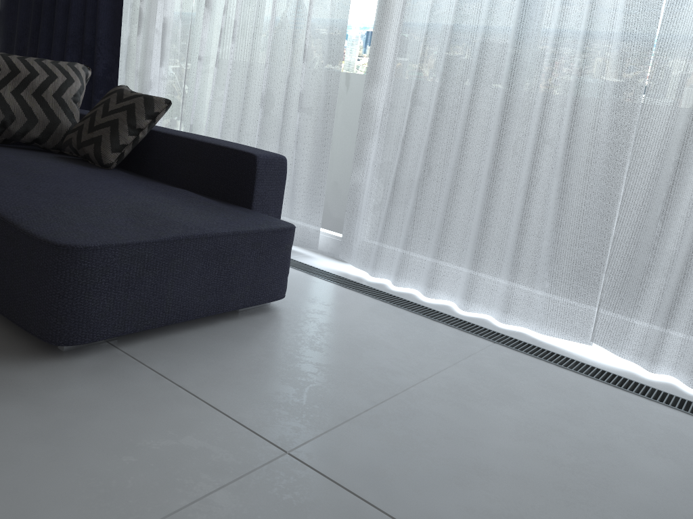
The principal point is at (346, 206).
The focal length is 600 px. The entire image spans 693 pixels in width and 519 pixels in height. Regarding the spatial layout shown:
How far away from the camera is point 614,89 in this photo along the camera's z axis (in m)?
1.99

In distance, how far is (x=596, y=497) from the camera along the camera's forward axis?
1222mm

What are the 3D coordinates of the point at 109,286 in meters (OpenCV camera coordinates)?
(-0.59, 0.20, 1.49)

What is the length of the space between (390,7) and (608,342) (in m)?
1.56

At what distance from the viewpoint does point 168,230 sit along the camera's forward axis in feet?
5.47

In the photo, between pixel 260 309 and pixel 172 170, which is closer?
pixel 260 309

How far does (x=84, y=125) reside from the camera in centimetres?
254

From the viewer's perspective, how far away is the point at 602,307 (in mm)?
2040

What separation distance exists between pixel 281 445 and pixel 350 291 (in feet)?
3.85

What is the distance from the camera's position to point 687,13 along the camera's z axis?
1.87m

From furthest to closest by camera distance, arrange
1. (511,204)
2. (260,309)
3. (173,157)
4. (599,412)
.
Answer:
(173,157)
(511,204)
(260,309)
(599,412)

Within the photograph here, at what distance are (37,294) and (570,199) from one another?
167cm

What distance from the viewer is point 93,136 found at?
8.07 feet

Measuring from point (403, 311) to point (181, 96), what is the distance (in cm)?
195

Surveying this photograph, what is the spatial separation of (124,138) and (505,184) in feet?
4.97

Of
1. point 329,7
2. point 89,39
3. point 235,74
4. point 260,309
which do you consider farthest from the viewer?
point 89,39

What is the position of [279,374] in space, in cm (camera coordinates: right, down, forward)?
(-17, 44, 155)

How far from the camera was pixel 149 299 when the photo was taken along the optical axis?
62.8 inches

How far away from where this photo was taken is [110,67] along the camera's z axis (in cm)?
375

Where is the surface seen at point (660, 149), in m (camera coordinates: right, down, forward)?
(1.02, -0.18, 1.94)

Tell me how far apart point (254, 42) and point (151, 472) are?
2370mm

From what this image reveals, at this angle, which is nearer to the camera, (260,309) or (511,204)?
(260,309)
